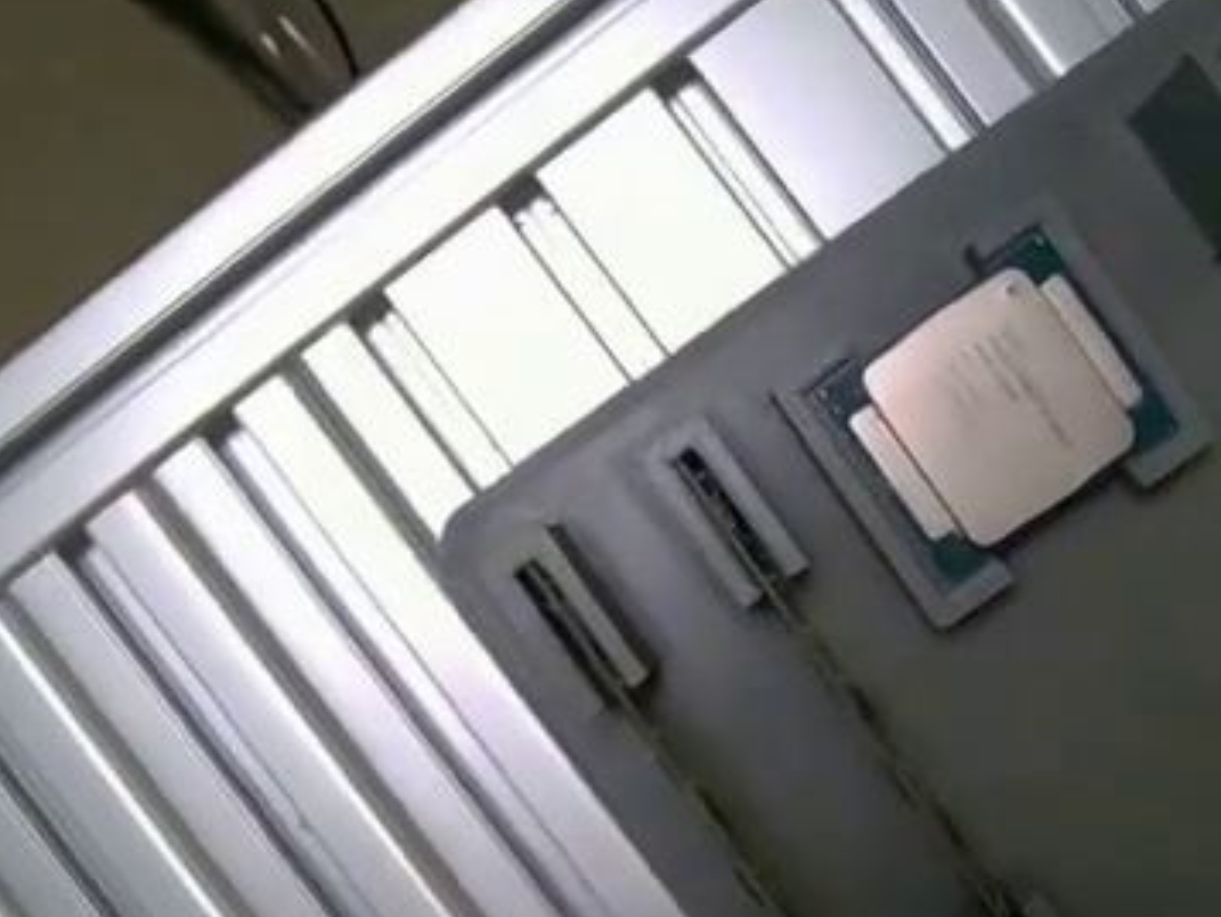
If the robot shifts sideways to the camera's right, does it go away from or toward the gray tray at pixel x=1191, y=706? Toward.
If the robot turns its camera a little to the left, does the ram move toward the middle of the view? No.
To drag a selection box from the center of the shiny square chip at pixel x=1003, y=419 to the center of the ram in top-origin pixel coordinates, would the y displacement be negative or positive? Positive.
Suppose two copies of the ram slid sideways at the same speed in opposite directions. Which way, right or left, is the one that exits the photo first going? Right.
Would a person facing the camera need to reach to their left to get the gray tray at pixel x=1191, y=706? Yes.
